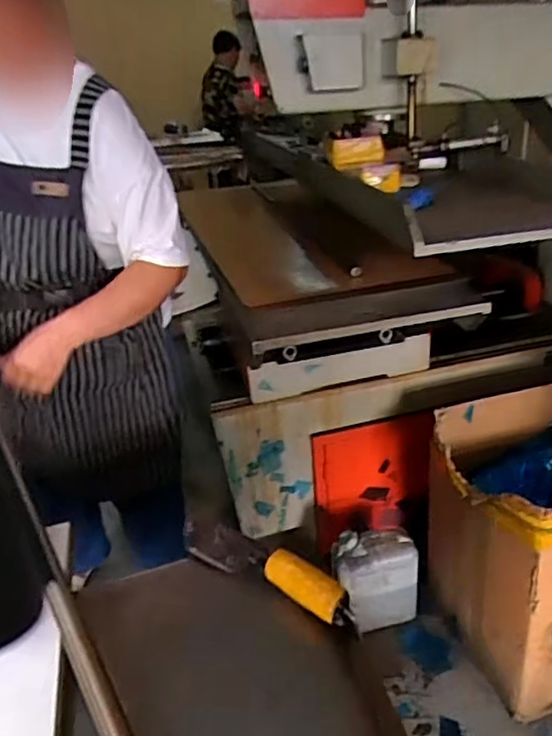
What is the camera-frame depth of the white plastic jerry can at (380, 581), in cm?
149.7
